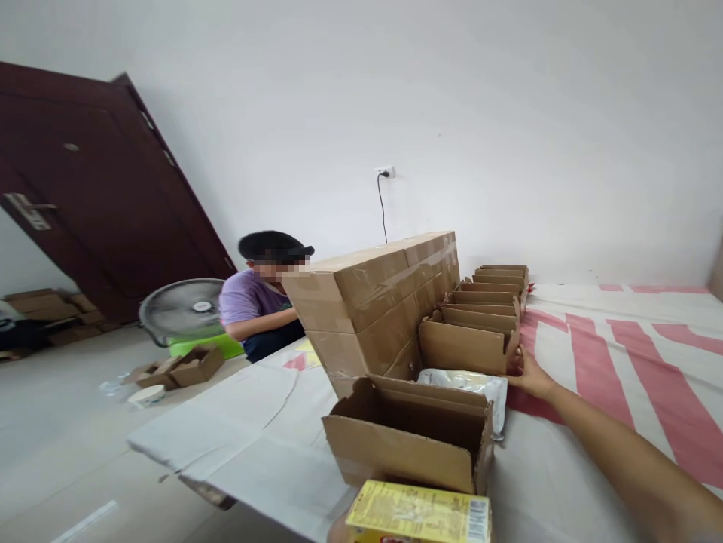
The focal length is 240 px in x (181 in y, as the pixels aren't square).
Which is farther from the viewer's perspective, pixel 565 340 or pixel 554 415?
pixel 565 340

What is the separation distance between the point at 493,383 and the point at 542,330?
1.220 feet

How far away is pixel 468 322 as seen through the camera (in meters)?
0.530

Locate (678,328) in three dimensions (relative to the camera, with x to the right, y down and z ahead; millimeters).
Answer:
(949, 234, 431)

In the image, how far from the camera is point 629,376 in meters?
0.357

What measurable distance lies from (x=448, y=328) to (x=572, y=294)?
0.796m

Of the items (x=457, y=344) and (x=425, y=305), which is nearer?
(x=457, y=344)

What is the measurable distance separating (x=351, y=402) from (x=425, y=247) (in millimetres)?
454

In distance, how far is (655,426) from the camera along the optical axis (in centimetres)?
25.7

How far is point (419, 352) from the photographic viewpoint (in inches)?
23.14

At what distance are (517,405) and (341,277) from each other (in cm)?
49.9

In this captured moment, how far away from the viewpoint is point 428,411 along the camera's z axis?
0.386 metres

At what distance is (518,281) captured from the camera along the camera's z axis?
0.742 meters

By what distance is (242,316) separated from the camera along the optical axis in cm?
113.0

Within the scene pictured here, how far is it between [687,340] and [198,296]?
8.903 ft

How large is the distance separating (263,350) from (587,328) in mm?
1116

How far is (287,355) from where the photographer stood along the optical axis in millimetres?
939

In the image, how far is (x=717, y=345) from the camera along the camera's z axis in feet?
1.086

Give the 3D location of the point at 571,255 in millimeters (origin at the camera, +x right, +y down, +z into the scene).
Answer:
(1131, -122, 1010)

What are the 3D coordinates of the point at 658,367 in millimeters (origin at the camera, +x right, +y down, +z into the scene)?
(676, 305, 344)
